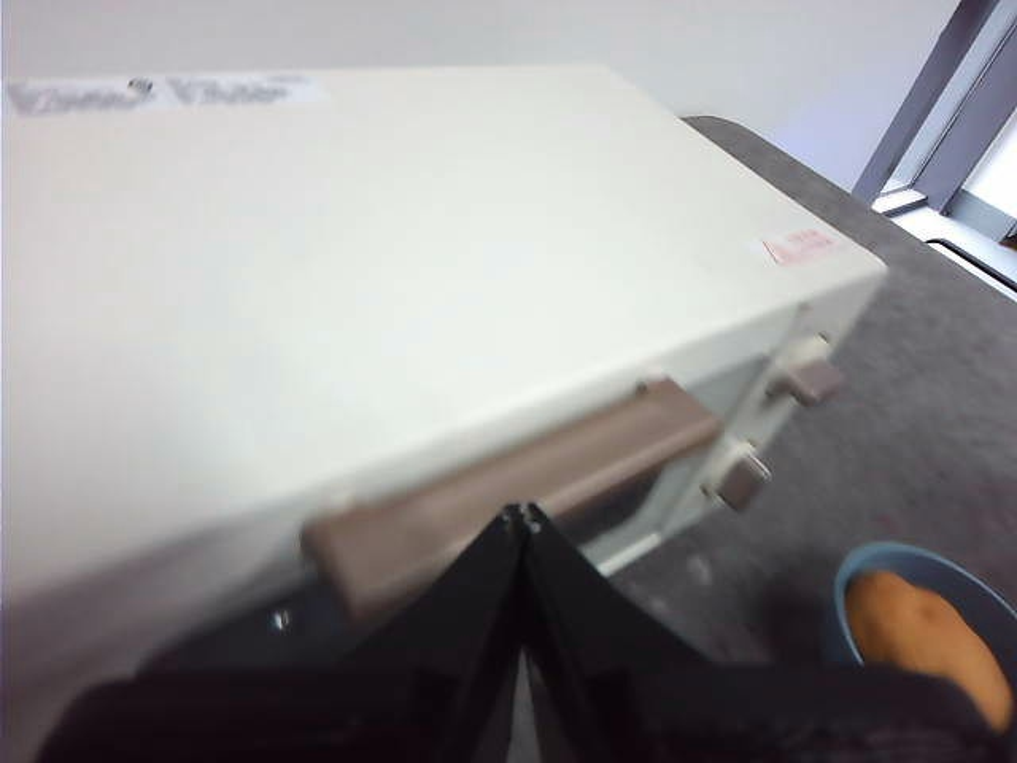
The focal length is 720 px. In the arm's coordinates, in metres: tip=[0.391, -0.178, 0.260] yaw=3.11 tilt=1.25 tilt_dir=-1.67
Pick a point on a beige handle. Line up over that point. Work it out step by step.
Beige handle: at (517, 485)
Spot straight below the gripper: (483, 679)
Gap right in the picture: about 0.008 m
Gap up in the picture: about 0.065 m
Picture right, in the arm's axes = (cos(yaw), sin(yaw)) = (cos(3.11), sin(3.11)) = (-1.000, 0.032)
Picture up, in the arm's axes = (-sin(yaw), cos(yaw)) = (-0.032, -1.000)
Move = gap right * picture right + gap up * picture up = 0.008 * (-1.000, 0.032) + 0.065 * (-0.032, -1.000) = (-0.010, -0.065) m
Goal = tip + move = (0.391, -0.178) + (-0.010, -0.065) = (0.381, -0.243) m
Length of the move = sqrt((-0.010)^2 + (-0.065)^2) = 0.066 m
Lined up to begin with (within 0.02 m)? 0.066 >= 0.02, so no
